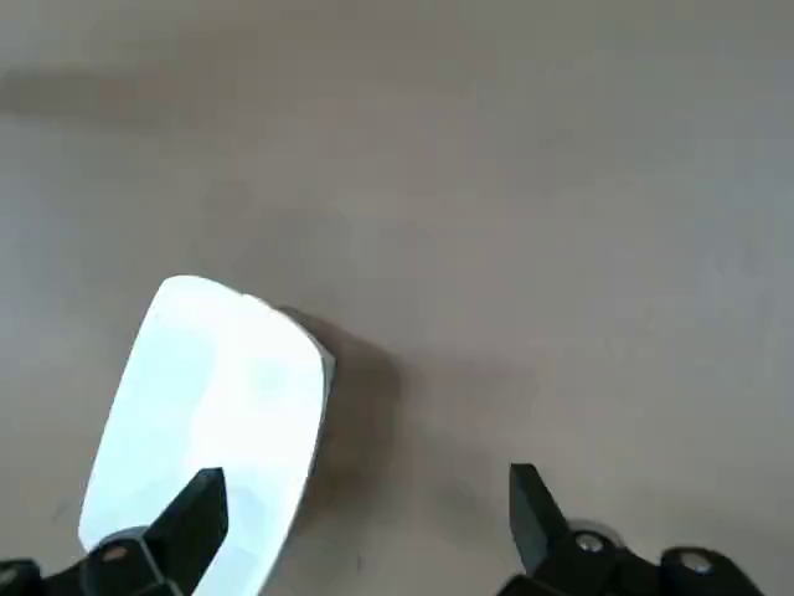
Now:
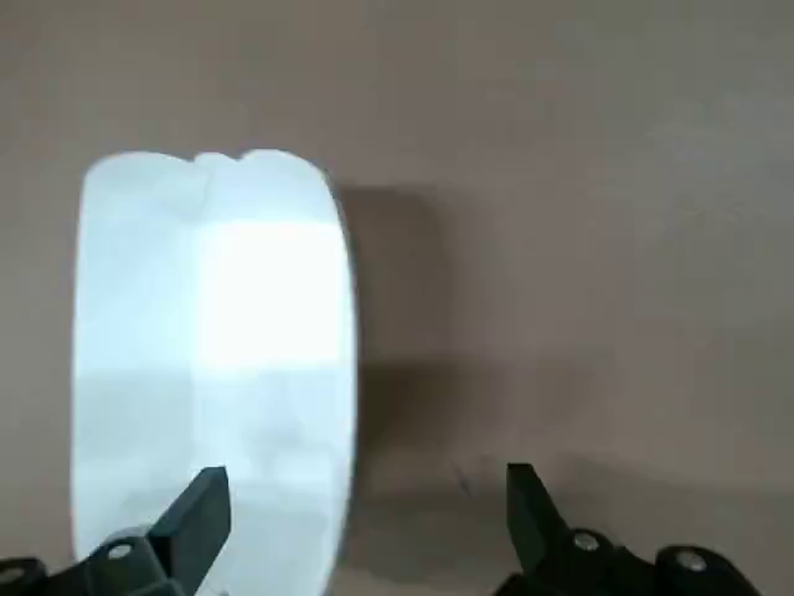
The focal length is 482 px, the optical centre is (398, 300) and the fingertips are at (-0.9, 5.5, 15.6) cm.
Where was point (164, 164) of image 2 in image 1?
[222, 292]
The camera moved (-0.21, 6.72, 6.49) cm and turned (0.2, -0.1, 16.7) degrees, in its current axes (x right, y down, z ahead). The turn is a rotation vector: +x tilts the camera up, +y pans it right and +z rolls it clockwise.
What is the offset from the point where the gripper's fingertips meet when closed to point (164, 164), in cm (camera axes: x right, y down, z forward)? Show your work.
Match in image 1: (222, 292)
Lens distortion: small
Corrected for the turn = (222, 292) rotated by (-0.2, 0.1, -16.7) degrees = (228, 344)
Shift in y = 344 - 164 = 180 px
Pixels from centre = 344 - 300 = 44 px
Depth = (focal length · move down - pixels from centre · move ahead) / shift = (482 · 6.72 - 44 · 6.49) / 180 = (3239.04 - 285.56) / 180 = 2953.48 / 180 = 16.4 cm
Right of the camera = (x - centre x) · depth / focal length = (164 - 398) · 16.4 / 482 = -8.0 cm
Down from the camera = (y - centre y) · depth / focal length = (164 - 300) · 16.4 / 482 = -4.6 cm
Offset = (right, down, depth) - fingertips = (-8.0, -4.6, 16.4) - (-0.9, 5.5, 15.6) = (-7.1, -10.1, 0.8) cm
Between the fingers? no
